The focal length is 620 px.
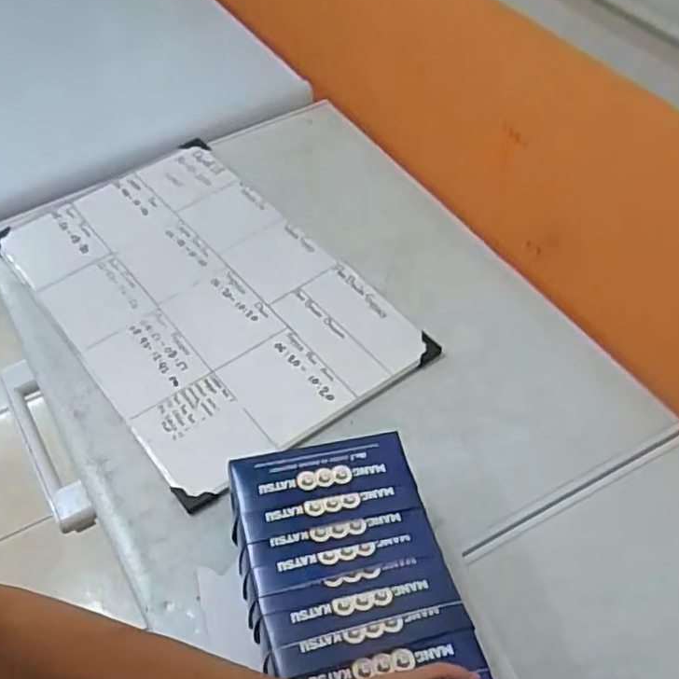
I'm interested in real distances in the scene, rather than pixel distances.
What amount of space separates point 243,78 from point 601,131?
69.6 cm

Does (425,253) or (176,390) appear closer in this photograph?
(176,390)

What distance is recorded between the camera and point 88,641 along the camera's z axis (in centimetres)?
32.9

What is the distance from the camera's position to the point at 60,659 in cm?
31.6

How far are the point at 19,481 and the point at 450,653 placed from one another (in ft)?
4.838

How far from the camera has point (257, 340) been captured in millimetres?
838

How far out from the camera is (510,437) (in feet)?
2.612

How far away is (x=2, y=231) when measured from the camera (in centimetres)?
92.3

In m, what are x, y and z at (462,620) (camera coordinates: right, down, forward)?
(0.101, 0.242, 0.518)

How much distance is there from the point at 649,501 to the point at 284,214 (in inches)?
24.54

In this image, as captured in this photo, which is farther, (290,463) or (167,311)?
(167,311)

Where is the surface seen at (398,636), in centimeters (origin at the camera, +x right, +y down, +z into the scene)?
(4.8, 25.2, 50.0)

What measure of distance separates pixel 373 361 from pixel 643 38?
1.793 ft

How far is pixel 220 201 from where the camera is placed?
1014 mm

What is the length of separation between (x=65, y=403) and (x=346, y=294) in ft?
1.339

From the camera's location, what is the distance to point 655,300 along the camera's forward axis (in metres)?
1.097

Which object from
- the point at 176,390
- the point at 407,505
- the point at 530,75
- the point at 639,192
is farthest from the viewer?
the point at 530,75

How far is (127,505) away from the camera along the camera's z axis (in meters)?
0.676

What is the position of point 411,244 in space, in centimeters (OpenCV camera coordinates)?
(9.4, -12.7, 98.2)

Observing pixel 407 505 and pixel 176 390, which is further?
pixel 176 390

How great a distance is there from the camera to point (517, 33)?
1151 mm

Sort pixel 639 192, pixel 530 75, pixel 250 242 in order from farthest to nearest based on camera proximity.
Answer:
pixel 530 75, pixel 639 192, pixel 250 242

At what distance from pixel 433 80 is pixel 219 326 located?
0.865 meters
